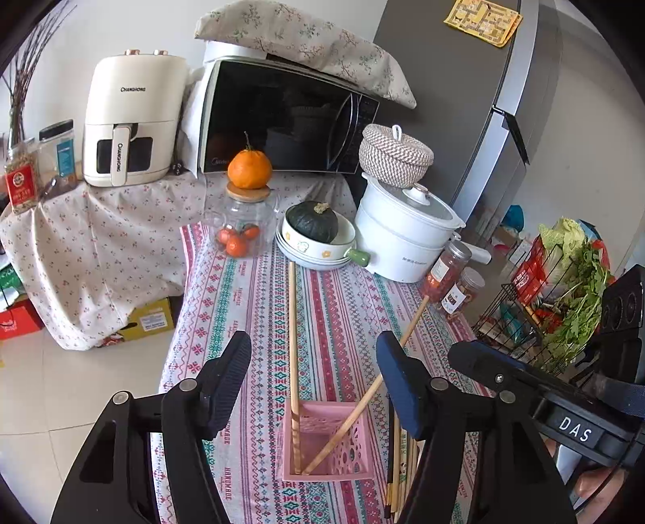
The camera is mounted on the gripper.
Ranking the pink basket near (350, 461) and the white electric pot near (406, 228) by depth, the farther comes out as the white electric pot.
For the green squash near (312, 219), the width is 4.1 inches.
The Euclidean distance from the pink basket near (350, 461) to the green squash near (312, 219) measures 15.5 inches.
